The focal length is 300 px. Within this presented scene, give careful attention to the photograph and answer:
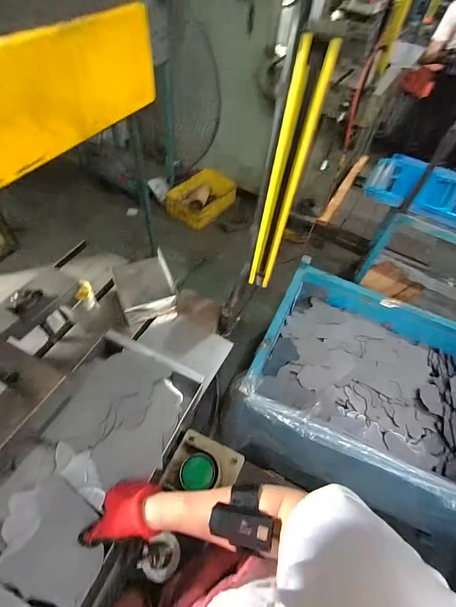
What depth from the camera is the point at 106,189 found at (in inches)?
91.73

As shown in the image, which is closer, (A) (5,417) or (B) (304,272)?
(A) (5,417)

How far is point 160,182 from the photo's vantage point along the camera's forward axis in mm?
2539

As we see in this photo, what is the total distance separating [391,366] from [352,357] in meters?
0.173

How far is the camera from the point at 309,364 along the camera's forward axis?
1271 mm

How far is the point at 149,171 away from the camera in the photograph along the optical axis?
2474mm

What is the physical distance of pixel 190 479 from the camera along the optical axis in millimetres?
653

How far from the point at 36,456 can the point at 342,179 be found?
2.704m

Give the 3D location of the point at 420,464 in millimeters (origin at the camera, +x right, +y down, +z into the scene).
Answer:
(697, 584, 1089)

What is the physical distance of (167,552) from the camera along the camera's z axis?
0.533m

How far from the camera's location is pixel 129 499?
16.29 inches

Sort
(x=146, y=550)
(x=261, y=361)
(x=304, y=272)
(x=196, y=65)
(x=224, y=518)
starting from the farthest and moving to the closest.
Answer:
1. (x=196, y=65)
2. (x=304, y=272)
3. (x=261, y=361)
4. (x=146, y=550)
5. (x=224, y=518)

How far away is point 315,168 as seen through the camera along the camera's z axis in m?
2.081

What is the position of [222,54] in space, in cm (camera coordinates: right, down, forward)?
(-3.6, -175.5, 212.5)

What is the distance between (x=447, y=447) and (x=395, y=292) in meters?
0.927

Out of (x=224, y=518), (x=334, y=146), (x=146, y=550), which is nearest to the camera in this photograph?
(x=224, y=518)

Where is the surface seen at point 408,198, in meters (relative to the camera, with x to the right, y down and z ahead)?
(0.832, -0.485, 1.391)

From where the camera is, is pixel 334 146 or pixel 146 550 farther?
pixel 334 146

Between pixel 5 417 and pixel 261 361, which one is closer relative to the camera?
pixel 5 417

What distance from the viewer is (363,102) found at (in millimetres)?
1500

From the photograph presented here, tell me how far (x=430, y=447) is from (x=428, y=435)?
0.041 m

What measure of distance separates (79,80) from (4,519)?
0.603m

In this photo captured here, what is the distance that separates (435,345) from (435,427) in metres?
0.388
